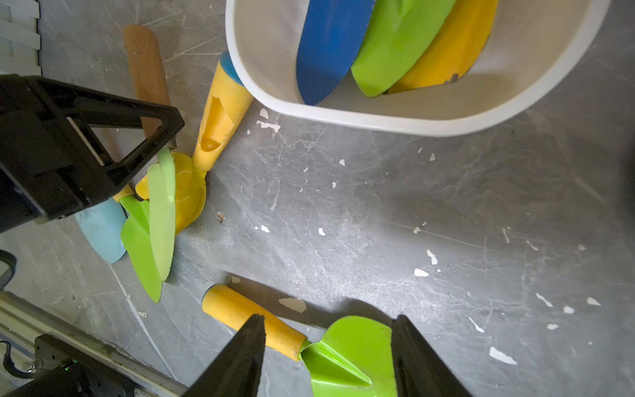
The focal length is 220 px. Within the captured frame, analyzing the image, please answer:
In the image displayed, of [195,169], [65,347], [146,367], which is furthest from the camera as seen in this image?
[65,347]

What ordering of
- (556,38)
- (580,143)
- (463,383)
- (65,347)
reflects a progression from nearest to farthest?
1. (556,38)
2. (580,143)
3. (463,383)
4. (65,347)

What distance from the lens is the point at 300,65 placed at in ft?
0.553

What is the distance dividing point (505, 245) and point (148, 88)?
28.4cm

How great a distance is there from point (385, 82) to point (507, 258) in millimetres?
131

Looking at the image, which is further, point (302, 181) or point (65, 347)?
point (65, 347)

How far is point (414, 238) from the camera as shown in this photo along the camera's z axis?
0.163 m

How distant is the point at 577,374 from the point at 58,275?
1.841ft

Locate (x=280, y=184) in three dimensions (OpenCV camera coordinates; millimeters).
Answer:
(-35, -12, 194)

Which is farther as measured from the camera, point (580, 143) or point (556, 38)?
point (580, 143)

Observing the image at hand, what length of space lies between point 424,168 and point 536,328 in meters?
0.119

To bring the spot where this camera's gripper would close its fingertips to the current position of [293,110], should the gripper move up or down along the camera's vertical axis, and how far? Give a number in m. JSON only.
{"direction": "up", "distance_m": 0.093}

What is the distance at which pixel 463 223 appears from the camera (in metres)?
0.153

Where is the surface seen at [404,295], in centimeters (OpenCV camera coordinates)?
(6.4, 6.8, 16.8)

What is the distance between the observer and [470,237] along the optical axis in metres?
0.152

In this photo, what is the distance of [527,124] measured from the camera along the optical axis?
0.138 m

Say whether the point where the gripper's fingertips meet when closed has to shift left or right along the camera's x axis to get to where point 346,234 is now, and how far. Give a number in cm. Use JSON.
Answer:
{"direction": "right", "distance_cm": 2.0}

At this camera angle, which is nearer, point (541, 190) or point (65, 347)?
point (541, 190)

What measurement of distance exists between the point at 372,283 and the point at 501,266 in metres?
0.086

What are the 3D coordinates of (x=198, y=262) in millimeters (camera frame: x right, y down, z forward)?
(-126, 61, 231)

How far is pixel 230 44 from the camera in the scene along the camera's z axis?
0.124 metres

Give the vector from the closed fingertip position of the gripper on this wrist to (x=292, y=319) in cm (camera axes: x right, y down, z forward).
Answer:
(-2.6, 5.0, 10.5)

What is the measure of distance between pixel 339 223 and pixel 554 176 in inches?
5.44

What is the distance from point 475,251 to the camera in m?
0.152

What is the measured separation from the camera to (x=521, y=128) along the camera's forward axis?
139 mm

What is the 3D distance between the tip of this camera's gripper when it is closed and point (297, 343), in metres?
0.092

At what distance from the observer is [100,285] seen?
0.941 feet
